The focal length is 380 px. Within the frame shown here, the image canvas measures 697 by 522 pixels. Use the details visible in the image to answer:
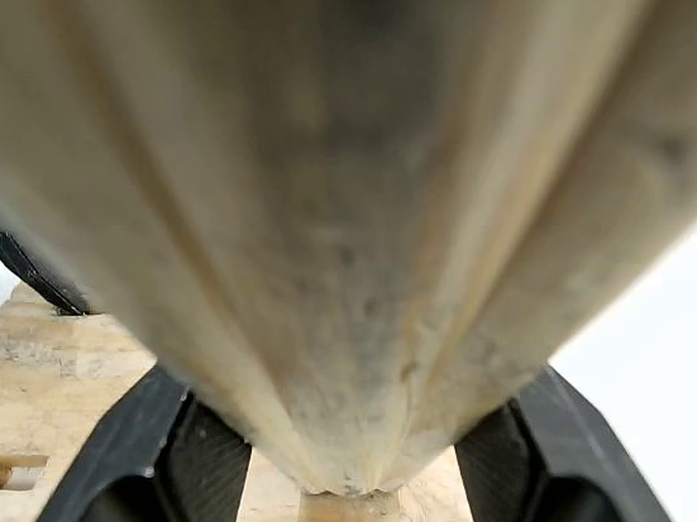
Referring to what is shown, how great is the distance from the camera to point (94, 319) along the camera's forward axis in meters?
0.205

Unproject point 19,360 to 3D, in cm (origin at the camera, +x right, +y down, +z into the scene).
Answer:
(-15.7, 4.8, 18.4)

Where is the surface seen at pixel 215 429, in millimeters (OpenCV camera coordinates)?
(-23, 30, 67)

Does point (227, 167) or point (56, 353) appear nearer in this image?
point (227, 167)

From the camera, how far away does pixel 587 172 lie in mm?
42

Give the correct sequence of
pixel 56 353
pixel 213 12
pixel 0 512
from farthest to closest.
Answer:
1. pixel 56 353
2. pixel 0 512
3. pixel 213 12

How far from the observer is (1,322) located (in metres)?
0.204

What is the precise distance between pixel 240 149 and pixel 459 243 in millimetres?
27

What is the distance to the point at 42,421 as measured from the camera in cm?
15.9

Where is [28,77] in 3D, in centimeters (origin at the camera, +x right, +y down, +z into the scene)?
(-3.0, -1.7, 3.8)

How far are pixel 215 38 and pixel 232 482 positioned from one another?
72 millimetres

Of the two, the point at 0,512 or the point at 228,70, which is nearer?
the point at 228,70

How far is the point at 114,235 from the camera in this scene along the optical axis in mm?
47

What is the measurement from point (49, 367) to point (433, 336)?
197 mm

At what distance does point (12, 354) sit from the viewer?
0.188 meters

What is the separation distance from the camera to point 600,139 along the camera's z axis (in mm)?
40

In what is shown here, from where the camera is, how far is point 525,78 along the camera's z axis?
0.122ft

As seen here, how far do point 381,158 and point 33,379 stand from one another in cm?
20.8

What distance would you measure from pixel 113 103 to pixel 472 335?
0.172 ft

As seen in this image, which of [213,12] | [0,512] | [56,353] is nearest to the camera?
[213,12]

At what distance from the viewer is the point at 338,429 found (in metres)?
0.068

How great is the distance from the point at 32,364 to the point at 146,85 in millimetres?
204
